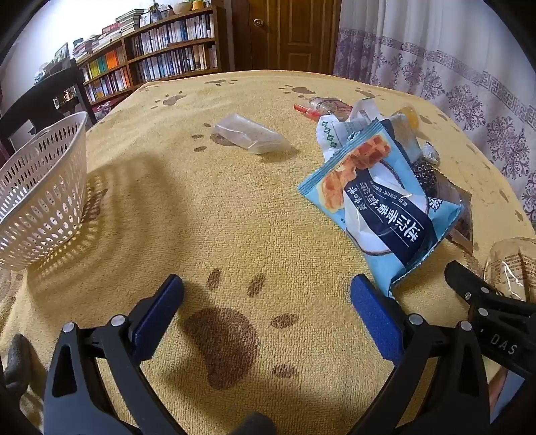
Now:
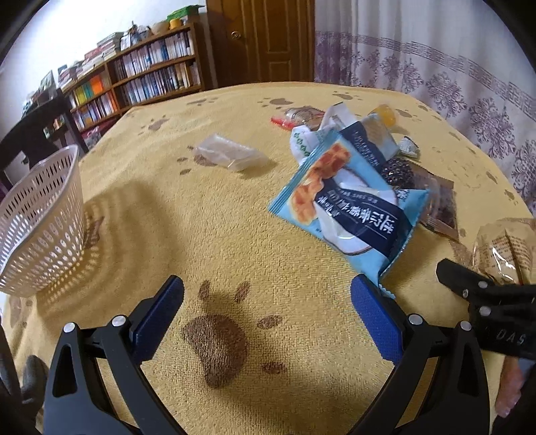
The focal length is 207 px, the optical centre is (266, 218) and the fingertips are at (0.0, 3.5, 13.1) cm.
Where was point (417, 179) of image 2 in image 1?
[439, 186]
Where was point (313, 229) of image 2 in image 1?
[338, 218]
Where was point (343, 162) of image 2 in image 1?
[381, 156]
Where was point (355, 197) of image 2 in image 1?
[386, 194]
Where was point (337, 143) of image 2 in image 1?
[379, 135]
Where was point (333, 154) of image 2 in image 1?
[373, 145]
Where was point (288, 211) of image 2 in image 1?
[317, 195]
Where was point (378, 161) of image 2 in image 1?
[408, 162]
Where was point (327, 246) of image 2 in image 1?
[350, 244]
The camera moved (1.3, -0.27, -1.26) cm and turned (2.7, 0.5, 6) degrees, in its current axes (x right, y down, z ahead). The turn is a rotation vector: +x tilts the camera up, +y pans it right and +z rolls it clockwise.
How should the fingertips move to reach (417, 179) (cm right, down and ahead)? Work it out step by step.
In image 1: (439, 186)
Lens distortion: too large to triangulate
Depth by eye ≈ 15.8 cm
Right of the camera ≈ 14.8 cm
Down from the camera ≈ -3.8 cm
Offset = (right, down, depth) − fingertips = (14.8, -3.8, 15.8) − (0.0, 3.5, 13.1) = (14.8, -7.3, 2.7) cm
Between the fingers? no
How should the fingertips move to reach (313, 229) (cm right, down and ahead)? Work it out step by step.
In image 1: (338, 218)
Lens distortion: too large to triangulate
Depth by eye ≈ 13.3 cm
Right of the camera = (x − centre x) × depth ÷ focal length = (313 − 266) × 13.3 ÷ 207 = 3.0 cm
Down from the camera = (y − centre y) × depth ÷ focal length = (229 − 218) × 13.3 ÷ 207 = 0.7 cm
Offset = (right, down, depth) − fingertips = (3.0, 0.7, 13.3) − (0.0, 3.5, 13.1) = (3.0, -2.8, 0.2) cm
Between the fingers? no
